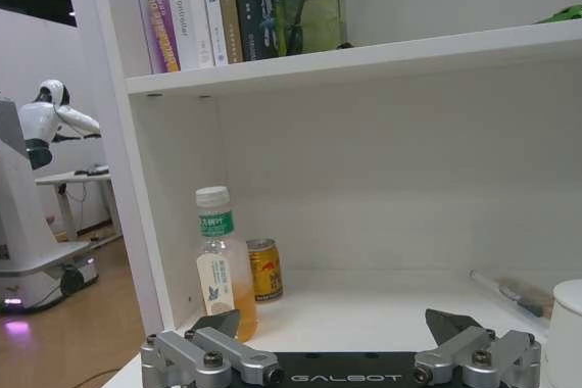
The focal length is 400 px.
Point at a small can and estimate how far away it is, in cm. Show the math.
Position in the image: (262, 250)
Opposite edges: (261, 239), (270, 300)
Apparent size = √((270 − 261)² + (300 − 239)²) = 62 px
Physical size ≈ 9.6 cm
Depth = focal length × physical size ÷ apparent size = 400 × 9.6 ÷ 62 = 61.9 cm
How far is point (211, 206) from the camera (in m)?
0.49
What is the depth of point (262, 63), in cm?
44.0
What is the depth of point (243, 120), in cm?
70.9
